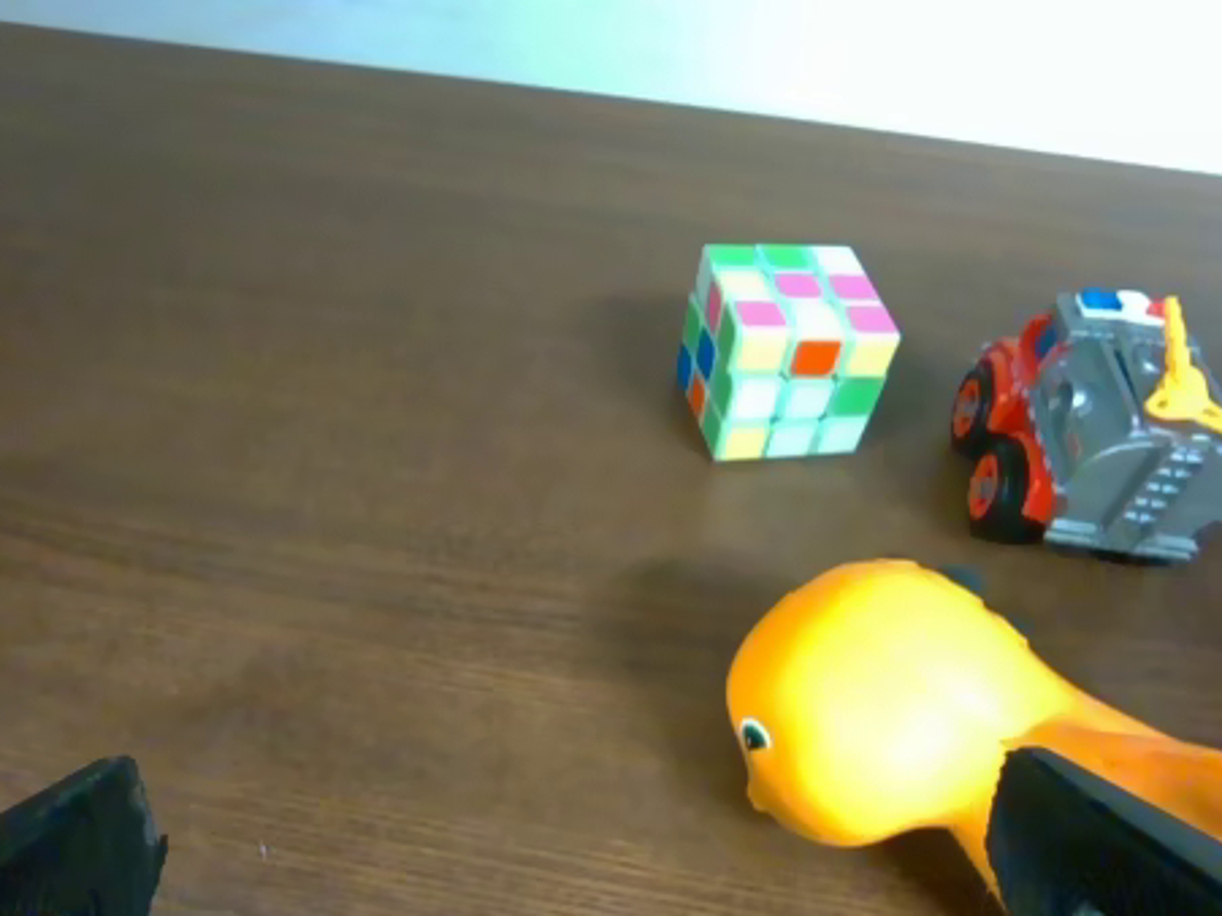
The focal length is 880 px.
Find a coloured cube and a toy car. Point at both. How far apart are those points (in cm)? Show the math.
Coloured cube: pixel (787, 329), depth ≈ 28.7 cm
Toy car: pixel (1096, 421), depth ≈ 26.4 cm
Gap in the image plane ≈ 9.4 cm
Depth gap = 28.7 - 26.4 = 2.3 cm
Distance = √(gap in the image plane² + depth gap²) = √(9.4² + 2.3²) = 9.7 cm
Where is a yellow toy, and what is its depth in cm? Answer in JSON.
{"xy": [890, 689], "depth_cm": 19.2}
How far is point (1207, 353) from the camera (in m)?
0.393
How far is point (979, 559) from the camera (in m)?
0.295
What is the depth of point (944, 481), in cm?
32.3
